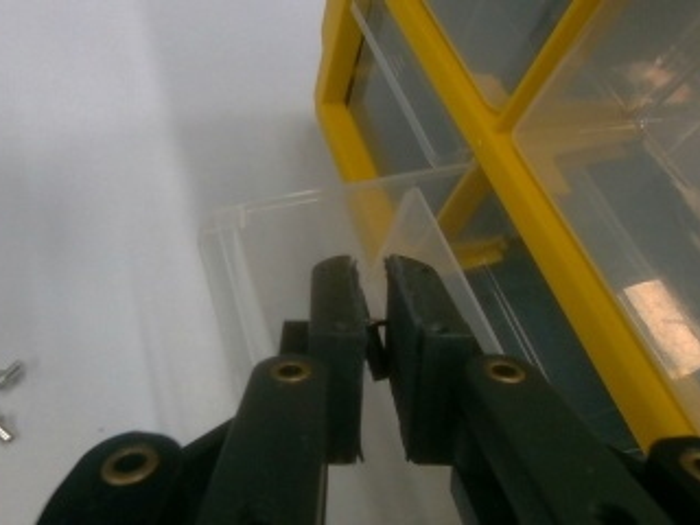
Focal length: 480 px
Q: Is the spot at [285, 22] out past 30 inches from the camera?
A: No.
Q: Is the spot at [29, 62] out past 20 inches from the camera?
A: No.
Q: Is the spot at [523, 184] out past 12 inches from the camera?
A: No.
